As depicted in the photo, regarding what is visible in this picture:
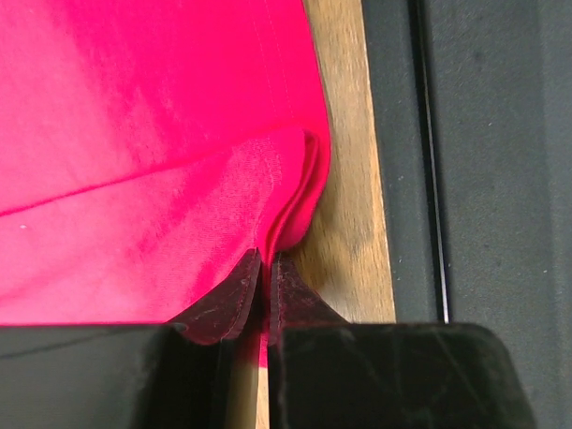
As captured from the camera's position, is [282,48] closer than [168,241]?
Yes

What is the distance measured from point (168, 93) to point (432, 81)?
11.4 cm

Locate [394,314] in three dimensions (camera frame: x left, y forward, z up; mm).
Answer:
(-49, 163, -45)

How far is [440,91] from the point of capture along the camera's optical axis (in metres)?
0.14

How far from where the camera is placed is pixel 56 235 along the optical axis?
0.19 meters

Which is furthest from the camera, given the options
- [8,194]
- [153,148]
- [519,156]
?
[8,194]

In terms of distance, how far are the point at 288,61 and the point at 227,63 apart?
2.7 centimetres

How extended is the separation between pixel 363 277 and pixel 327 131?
0.07 metres

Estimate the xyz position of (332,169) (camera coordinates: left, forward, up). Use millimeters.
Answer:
(-20, 158, 19)

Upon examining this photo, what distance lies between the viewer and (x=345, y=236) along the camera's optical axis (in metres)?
0.16

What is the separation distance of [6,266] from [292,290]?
0.609 feet

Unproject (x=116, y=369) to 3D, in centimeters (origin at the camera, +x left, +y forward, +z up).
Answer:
(1.4, 3.1, -1.3)

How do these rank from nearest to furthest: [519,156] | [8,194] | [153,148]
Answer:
[519,156]
[153,148]
[8,194]

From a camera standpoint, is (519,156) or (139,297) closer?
(519,156)

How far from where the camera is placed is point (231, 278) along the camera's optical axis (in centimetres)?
10.8

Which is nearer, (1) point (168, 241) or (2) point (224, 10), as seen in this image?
(2) point (224, 10)

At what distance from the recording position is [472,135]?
0.475ft

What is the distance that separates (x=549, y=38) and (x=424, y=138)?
0.05 meters

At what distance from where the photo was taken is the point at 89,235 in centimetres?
18.6

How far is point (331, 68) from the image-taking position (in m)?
0.15

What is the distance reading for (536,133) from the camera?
0.458 ft

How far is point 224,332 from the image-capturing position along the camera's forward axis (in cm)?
7.0

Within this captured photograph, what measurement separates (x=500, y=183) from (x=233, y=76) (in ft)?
0.39
